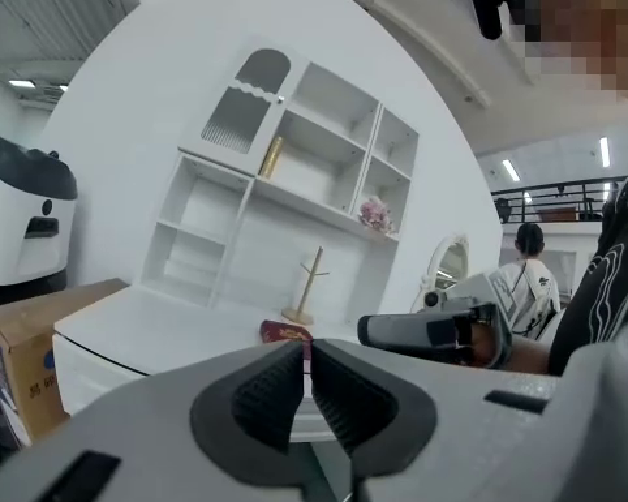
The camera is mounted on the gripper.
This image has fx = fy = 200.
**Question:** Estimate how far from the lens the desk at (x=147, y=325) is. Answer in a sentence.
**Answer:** Along the camera's viewing axis, the desk at (x=147, y=325) is 38.2 cm out.

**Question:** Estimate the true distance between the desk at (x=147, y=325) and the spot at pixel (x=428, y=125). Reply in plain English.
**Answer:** Straight-line distance, the desk at (x=147, y=325) to the spot at pixel (x=428, y=125): 195.5 cm.

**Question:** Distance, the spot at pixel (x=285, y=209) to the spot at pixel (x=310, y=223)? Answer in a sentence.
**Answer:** The spot at pixel (x=310, y=223) lies at a distance from the spot at pixel (x=285, y=209) of about 14.6 cm.

